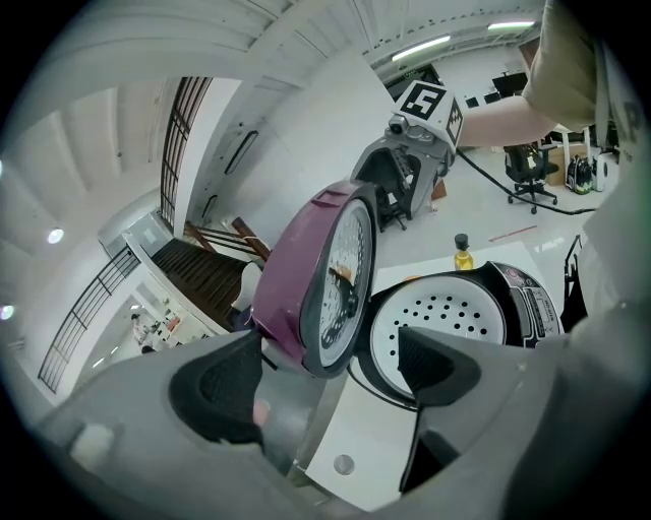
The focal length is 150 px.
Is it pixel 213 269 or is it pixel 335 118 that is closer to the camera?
pixel 335 118

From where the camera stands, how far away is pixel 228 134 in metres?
1.937

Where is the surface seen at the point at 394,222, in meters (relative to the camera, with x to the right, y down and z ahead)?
(1.094, -0.534, 2.411)

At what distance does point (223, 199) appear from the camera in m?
3.868

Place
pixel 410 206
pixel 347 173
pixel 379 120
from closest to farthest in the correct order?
pixel 410 206 < pixel 379 120 < pixel 347 173

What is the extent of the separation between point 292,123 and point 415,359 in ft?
10.651

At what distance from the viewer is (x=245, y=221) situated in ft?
13.820

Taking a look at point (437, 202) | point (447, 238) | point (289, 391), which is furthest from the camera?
point (437, 202)

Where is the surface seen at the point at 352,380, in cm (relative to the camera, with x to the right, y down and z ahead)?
(7.2, 37.8, 38.2)

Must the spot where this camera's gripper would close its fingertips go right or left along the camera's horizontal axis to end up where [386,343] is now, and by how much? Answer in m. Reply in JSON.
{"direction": "right", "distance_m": 0.111}

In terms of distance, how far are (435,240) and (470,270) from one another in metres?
1.748

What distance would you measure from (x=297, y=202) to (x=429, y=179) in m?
3.413

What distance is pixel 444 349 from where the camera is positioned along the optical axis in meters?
0.052

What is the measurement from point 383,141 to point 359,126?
257.1cm

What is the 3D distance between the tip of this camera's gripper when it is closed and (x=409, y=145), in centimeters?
24.1

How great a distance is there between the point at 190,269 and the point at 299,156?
11.671ft

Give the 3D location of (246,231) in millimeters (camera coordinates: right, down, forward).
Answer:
(-1469, -431, 2552)

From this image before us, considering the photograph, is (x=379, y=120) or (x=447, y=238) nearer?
(x=447, y=238)

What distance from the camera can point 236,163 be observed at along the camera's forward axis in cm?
254.1

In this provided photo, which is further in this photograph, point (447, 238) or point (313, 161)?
point (313, 161)

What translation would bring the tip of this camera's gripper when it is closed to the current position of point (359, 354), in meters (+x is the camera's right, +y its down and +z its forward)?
(0.053, 0.142, 0.155)

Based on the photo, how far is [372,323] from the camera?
0.974 ft

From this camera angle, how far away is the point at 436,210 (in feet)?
6.444

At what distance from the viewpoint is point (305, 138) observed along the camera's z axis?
7.594 ft

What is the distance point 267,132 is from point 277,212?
1836 mm

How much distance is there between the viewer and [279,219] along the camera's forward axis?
3.784 meters

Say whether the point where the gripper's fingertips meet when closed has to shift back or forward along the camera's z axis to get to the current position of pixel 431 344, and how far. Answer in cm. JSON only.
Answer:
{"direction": "back", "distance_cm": 5.0}
